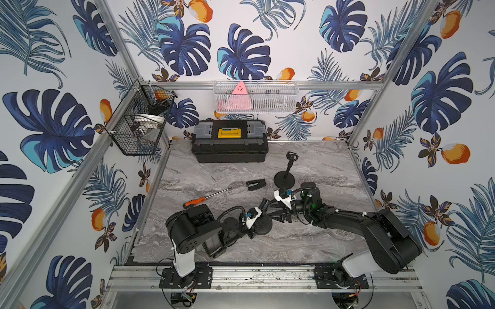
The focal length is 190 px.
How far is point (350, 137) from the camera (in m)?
1.224
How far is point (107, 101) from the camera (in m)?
0.751
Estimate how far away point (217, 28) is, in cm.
77.3
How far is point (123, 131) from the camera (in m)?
0.785
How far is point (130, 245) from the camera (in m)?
0.886
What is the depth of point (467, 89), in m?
0.592
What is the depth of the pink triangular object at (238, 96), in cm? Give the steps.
True span ≈ 12.2 cm
Edges: (238, 82), (238, 109)
Span in pixels = 109 - 82 = 27 px
Distance from the camera = focal length · true span / span in pixels = 190 · 12.2 / 27 = 85.9 cm
